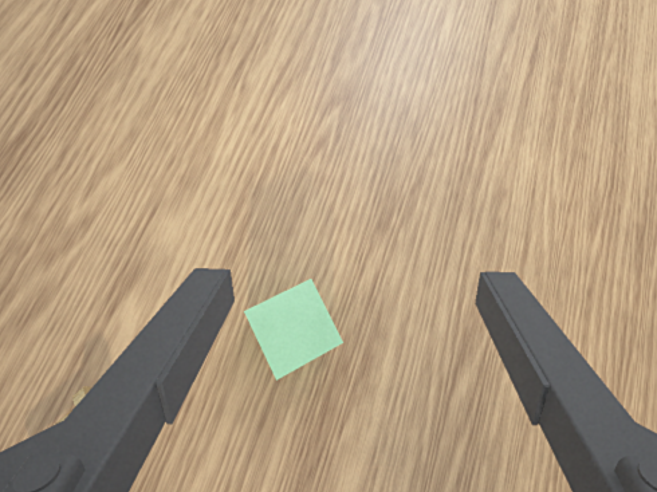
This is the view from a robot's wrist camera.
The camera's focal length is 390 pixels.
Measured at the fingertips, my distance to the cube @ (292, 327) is 3.5 in.
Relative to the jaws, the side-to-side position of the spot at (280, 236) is 1.7 in to the left.
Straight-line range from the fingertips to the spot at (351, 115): 6.9 in.
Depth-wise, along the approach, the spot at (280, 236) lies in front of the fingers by 4.6 in.
